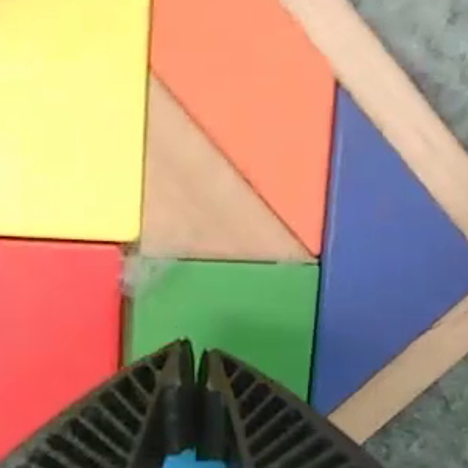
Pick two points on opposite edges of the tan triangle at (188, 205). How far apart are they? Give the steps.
Physical size ≈ 2.5 cm
Opposite edges: (140, 248), (232, 167)
Size in pixels = √((232 - 140)² + (248 - 167)²) = 123 px
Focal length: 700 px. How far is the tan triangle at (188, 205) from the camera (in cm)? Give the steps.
Depth = focal length · physical size / size in pixels = 700 · 2.5 / 123 = 14.2 cm
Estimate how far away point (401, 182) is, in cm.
14.7
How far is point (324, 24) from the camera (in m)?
0.141
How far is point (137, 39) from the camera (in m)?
0.140
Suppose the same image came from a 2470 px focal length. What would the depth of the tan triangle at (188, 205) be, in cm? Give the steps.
Depth = focal length · physical size / size in pixels = 2470 · 2.5 / 123 = 50.2 cm
